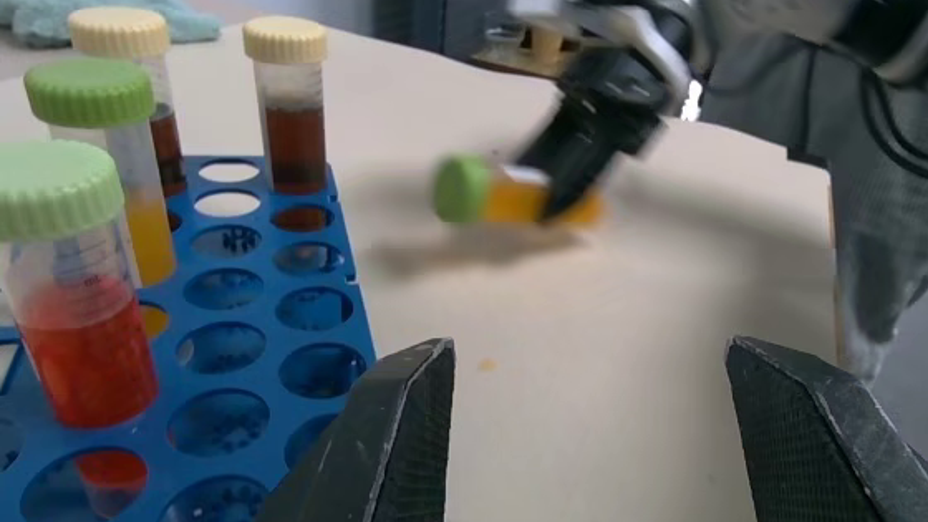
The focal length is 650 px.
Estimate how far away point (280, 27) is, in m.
0.273
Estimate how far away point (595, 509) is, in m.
0.237
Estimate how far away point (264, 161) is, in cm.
33.0
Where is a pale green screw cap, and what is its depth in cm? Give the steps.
Location: (461, 181)
Endpoints: (462, 156), (462, 222)
Span in the image = 222 - 156 = 66 px
Actual span ~ 3.3 cm
Depth = focal length * actual span / span in the image = 650 * 3.3 / 66 = 32.5 cm
